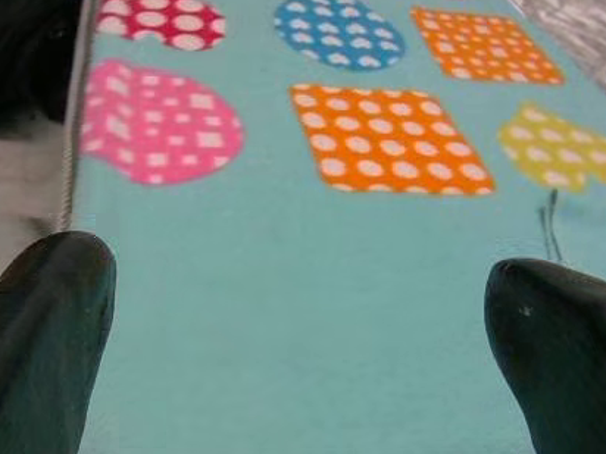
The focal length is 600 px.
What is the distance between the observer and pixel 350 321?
328mm

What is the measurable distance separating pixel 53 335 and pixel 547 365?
0.065 metres

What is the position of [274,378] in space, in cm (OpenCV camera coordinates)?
(-1.4, 7.4, 29.2)

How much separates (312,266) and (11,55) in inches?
27.64

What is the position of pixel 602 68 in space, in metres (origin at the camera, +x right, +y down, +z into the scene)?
(0.319, -0.170, 0.663)

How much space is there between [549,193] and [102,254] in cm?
42.9

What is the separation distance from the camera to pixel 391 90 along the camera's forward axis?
0.528 m

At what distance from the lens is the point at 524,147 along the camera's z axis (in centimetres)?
50.5

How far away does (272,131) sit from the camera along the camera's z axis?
442mm

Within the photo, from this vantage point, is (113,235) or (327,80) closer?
(113,235)

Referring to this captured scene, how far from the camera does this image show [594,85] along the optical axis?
0.622 metres

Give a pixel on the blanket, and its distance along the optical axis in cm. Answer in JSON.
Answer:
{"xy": [305, 325], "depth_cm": 31.9}

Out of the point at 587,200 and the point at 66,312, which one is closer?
the point at 66,312

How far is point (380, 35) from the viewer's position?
1.962ft

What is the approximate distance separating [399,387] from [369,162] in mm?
187

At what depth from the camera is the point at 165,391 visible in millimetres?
273

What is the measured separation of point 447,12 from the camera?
0.678 meters

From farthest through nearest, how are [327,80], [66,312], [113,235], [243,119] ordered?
1. [327,80]
2. [243,119]
3. [113,235]
4. [66,312]
